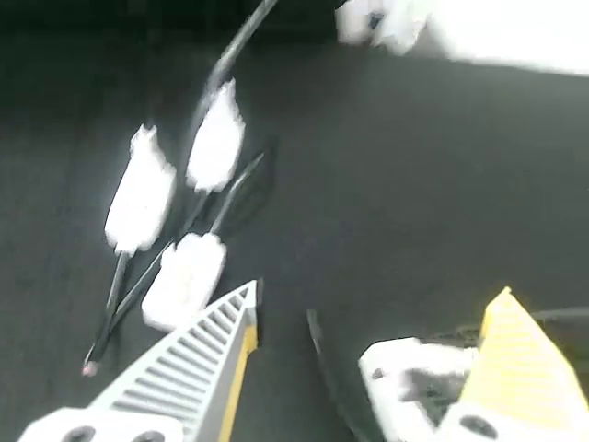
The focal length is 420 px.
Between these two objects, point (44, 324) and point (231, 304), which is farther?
point (44, 324)

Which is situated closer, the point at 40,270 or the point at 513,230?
the point at 40,270

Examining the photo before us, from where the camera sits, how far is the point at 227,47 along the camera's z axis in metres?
0.393

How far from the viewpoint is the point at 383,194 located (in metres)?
0.319

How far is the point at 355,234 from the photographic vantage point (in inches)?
11.54

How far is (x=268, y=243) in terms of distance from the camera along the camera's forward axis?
27.7 centimetres

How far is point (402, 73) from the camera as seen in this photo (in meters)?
0.418

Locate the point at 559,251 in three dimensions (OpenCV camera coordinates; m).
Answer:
(0.205, 0.027, 0.314)

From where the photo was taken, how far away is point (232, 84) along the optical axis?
14.37 inches

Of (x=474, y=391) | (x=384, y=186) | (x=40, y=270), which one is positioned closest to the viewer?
(x=474, y=391)

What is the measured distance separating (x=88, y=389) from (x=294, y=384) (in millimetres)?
105

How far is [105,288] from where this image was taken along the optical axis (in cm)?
24.2

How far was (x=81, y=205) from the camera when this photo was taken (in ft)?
0.891

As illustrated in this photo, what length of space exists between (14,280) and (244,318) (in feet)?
0.626

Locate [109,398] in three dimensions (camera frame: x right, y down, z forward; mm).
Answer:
(-33, 35, 80)

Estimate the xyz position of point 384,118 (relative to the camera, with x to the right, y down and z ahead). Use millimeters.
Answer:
(88, -87, 372)

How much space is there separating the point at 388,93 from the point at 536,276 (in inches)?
7.96

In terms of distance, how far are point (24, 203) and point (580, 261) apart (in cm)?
38.9

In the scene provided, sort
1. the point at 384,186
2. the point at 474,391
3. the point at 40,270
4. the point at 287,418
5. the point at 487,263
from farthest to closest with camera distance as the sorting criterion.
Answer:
the point at 384,186
the point at 487,263
the point at 40,270
the point at 287,418
the point at 474,391

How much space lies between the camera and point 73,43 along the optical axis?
363 mm

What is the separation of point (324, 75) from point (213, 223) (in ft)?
0.654

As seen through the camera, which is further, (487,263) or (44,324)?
(487,263)
